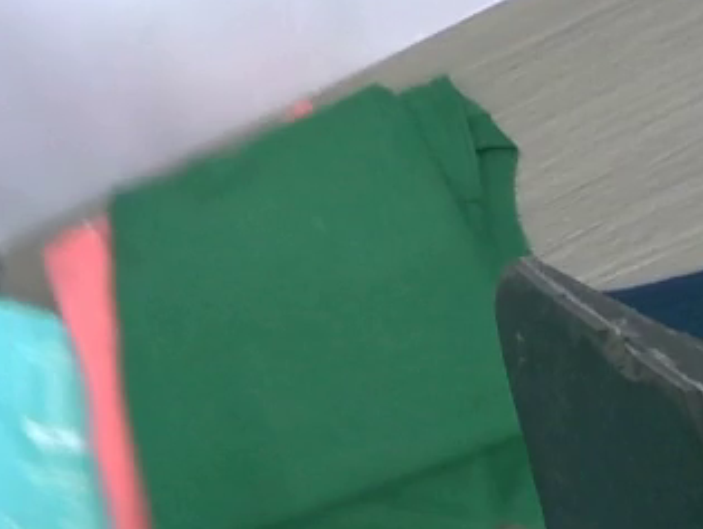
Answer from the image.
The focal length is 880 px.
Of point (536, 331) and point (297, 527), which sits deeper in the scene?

point (297, 527)

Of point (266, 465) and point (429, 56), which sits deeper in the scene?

point (429, 56)

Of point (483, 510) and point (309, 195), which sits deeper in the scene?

point (309, 195)

